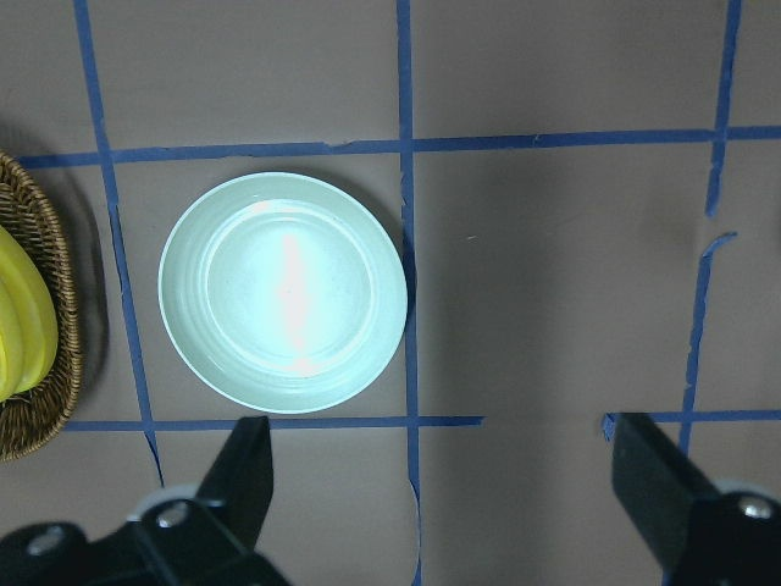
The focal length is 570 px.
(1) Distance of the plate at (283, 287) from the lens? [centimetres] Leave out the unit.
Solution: 47.1
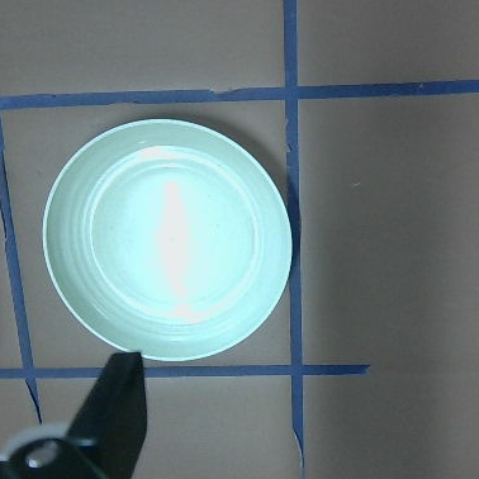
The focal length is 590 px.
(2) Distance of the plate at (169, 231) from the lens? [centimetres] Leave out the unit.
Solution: 48.7
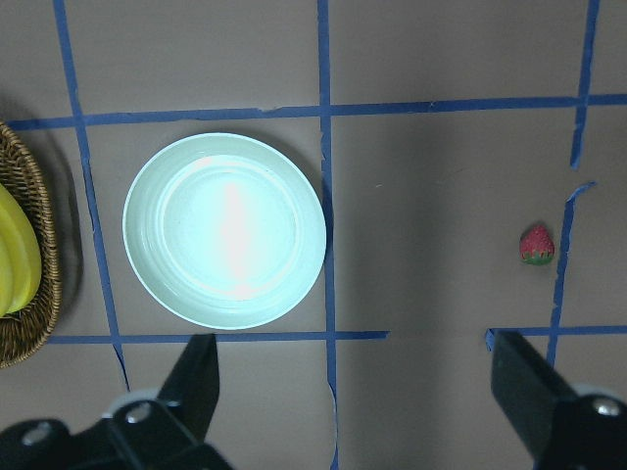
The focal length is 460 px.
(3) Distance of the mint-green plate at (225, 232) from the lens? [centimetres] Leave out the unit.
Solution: 46.5
